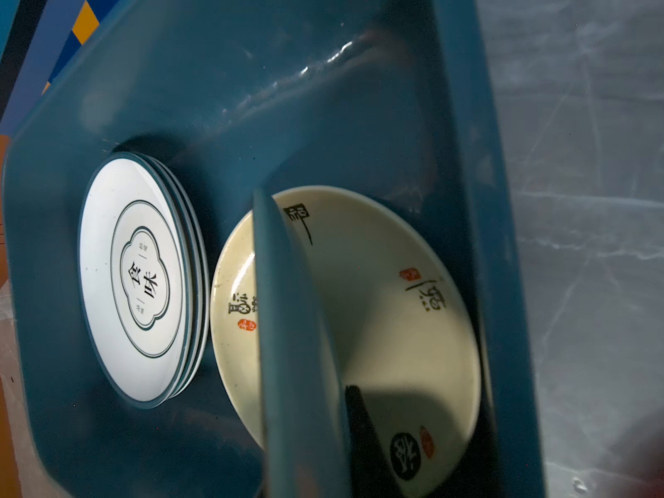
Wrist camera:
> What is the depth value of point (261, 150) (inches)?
6.6 inches
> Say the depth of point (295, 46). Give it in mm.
137 millimeters
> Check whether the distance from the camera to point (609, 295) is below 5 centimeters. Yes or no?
no
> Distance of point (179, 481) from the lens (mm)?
187 millimeters
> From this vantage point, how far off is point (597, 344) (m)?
0.107 meters
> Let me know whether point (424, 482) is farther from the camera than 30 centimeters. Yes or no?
no
